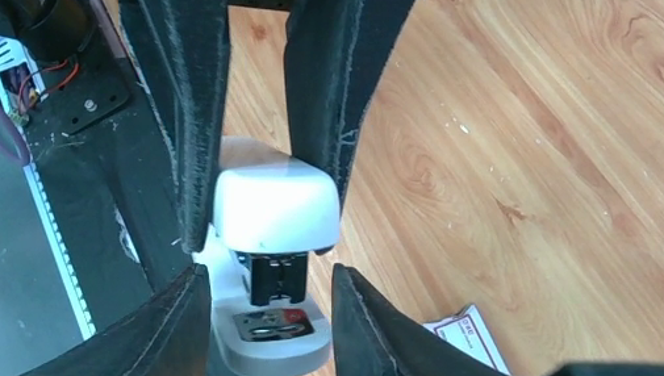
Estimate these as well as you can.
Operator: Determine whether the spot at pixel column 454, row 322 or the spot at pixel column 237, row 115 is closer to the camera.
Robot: The spot at pixel column 454, row 322.
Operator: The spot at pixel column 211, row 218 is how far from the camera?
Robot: 14.3 centimetres.
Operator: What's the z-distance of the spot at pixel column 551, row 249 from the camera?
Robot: 41.6 centimetres.
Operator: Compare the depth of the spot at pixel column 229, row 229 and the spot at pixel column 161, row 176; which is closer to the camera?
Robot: The spot at pixel column 229, row 229.
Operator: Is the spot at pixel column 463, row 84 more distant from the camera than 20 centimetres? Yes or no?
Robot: Yes.
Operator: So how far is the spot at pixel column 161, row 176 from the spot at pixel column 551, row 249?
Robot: 30.9 centimetres.
